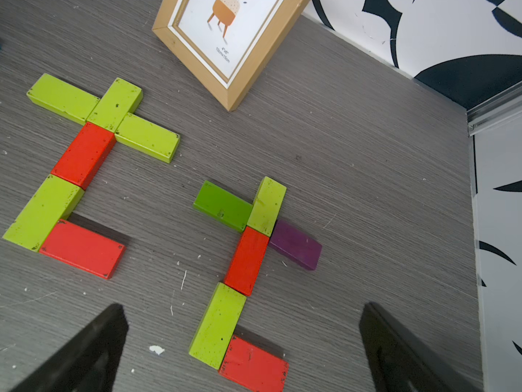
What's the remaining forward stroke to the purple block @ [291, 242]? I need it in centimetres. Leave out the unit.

14.7

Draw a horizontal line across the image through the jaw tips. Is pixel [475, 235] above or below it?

Above.

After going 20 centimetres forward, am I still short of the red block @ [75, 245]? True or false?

False.

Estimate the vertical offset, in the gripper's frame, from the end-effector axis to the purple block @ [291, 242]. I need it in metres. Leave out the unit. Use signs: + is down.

0.093

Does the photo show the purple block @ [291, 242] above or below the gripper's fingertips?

Above.

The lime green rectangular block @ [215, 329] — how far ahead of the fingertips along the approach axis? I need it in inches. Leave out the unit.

3.0

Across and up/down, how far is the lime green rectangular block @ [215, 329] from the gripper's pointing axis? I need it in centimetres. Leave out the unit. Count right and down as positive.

[-3.1, 12.7]

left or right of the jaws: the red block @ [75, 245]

left

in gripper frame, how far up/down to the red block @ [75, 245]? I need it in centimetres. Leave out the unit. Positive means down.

5.9

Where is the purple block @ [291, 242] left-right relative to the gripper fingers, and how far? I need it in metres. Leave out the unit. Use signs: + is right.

0.045

